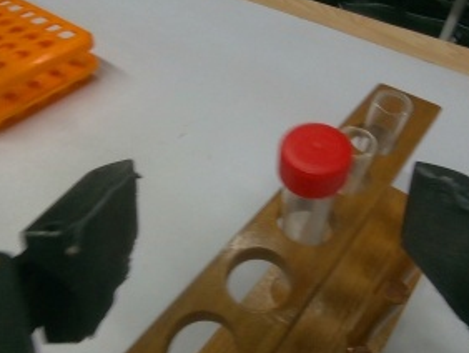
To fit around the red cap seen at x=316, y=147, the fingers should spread 20 mm.
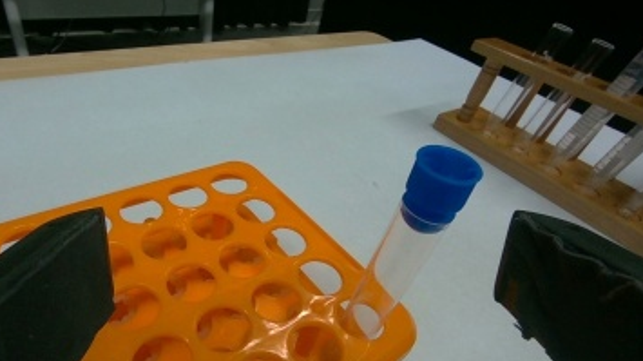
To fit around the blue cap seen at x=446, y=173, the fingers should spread 15 mm.
